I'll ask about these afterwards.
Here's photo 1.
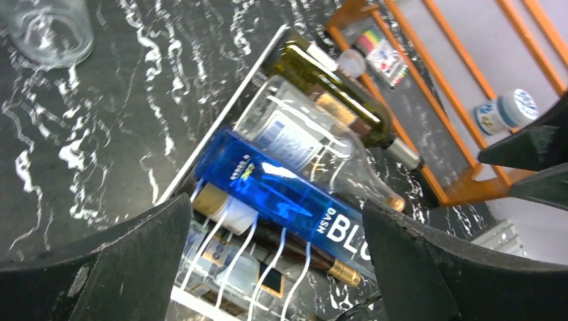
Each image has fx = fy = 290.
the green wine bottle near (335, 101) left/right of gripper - right
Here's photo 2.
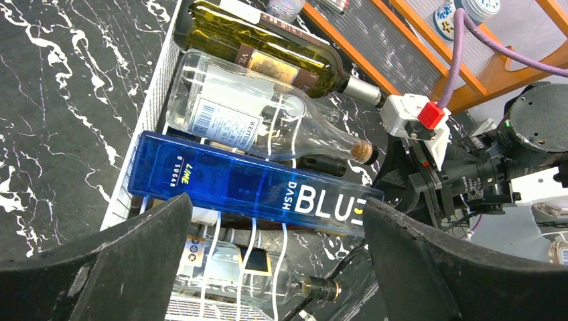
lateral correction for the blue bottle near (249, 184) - left
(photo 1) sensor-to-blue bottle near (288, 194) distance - 0.316 m
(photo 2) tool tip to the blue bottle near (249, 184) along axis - 0.087 m
